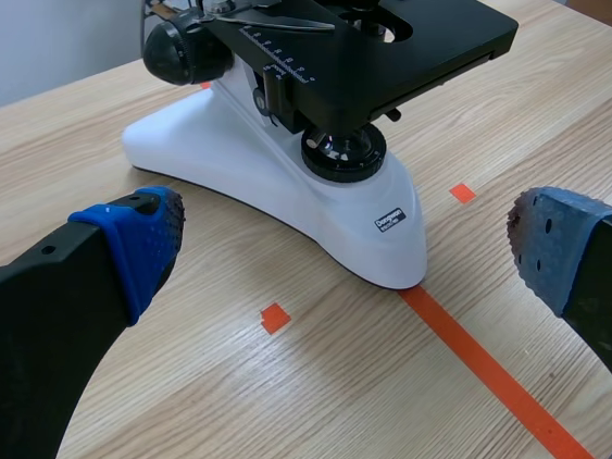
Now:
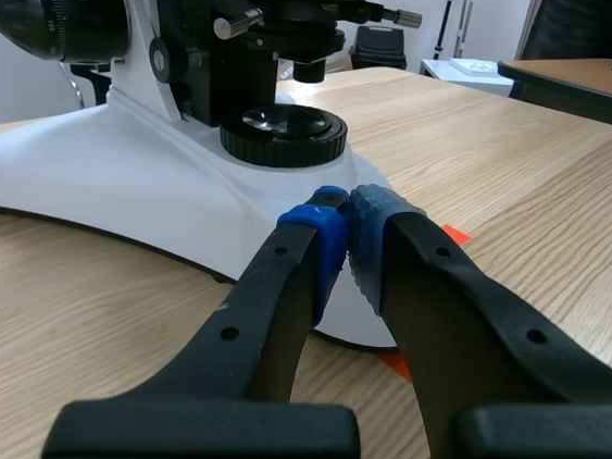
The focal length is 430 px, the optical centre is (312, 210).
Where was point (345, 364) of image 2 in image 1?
[373, 293]
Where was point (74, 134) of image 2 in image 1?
[197, 127]
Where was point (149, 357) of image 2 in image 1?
[264, 283]
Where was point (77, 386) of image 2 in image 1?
[230, 298]
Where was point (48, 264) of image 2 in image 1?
[191, 214]
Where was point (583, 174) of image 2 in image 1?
[597, 123]
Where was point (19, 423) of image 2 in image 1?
[207, 317]
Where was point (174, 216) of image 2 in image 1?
[272, 199]
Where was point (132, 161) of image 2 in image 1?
[241, 157]
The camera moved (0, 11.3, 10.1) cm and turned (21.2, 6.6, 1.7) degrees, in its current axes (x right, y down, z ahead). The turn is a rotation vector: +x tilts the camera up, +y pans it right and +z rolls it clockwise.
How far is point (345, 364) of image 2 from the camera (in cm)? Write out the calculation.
Same point in image 1: (373, 293)
Lens distortion: small
With the camera's turn undone = (373, 293) rotated by (-21.2, -6.6, -1.7) degrees = (333, 477)
Shift in y = 477 − 364 = 113 px
Pixels from centre = 477 − 210 = 267 px
Depth = (focal length × move down − pixels from centre × move ahead) / shift = (430 × 11.3 − 267 × 10.1) / 113 = (4859 − 2696.7) / 113 = 2162.3 / 113 = 19.1 cm
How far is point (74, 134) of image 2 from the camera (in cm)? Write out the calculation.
Same point in image 1: (197, 127)
Lens distortion: small
With the camera's turn undone = (197, 127) rotated by (-21.2, -6.6, -1.7) degrees = (141, 292)
Shift in y = 292 − 134 = 158 px
Pixels from centre = 292 − 210 = 82 px
Depth = (focal length × move down − pixels from centre × move ahead) / shift = (430 × 11.3 − 82 × 10.1) / 158 = (4859 − 828.2) / 158 = 4030.8 / 158 = 25.5 cm
